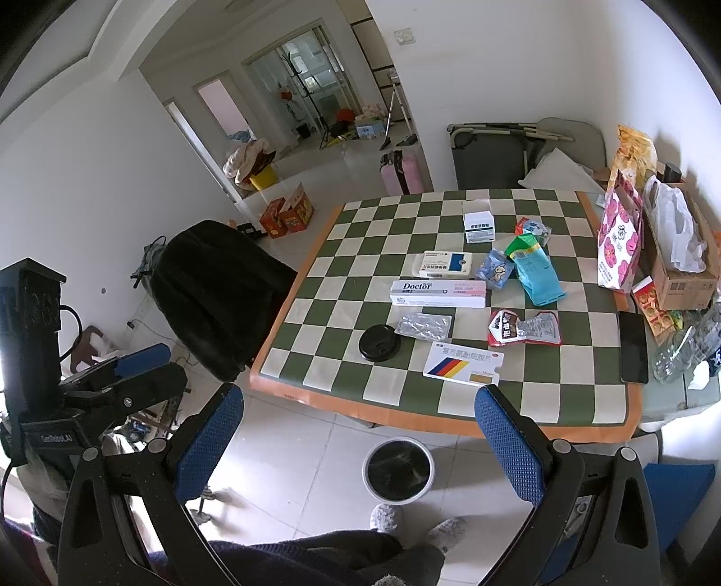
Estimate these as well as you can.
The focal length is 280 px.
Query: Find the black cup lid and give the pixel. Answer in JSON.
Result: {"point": [379, 343]}
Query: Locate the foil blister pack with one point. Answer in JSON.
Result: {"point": [424, 326]}
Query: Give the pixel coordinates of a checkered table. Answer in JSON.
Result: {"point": [343, 289]}
